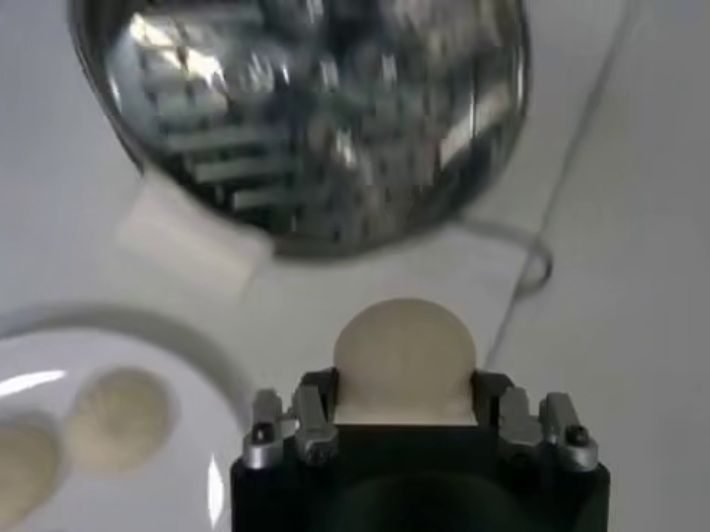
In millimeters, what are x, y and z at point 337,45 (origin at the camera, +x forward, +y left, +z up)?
(363, 13, 169)

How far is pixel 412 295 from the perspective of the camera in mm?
545

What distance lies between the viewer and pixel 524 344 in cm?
57.4

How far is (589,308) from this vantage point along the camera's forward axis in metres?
0.591

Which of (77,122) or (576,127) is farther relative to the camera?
(576,127)

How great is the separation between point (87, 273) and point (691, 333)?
757 mm

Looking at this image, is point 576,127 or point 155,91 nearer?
point 155,91

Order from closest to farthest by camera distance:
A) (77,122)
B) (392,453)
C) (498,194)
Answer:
(392,453)
(77,122)
(498,194)

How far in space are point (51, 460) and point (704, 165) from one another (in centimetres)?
85.2

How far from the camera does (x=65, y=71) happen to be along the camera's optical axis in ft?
1.501

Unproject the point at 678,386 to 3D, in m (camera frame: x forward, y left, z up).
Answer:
(0.631, -0.453, -0.169)

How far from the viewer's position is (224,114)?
1.183ft

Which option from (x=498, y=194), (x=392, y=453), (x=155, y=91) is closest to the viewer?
(x=392, y=453)

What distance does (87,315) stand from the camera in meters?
0.449

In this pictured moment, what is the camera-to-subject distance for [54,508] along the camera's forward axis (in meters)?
0.430

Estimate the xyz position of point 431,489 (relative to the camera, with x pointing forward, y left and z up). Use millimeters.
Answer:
(128, -21, -61)

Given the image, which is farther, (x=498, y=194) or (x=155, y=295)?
(x=498, y=194)

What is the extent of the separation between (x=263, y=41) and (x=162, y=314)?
0.883ft

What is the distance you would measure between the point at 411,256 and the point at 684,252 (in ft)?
1.351

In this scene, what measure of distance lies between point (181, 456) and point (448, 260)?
35.0 cm

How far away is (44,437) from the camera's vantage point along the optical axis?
1.405 feet

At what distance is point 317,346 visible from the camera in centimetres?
50.9

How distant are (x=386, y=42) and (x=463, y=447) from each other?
31.6 cm
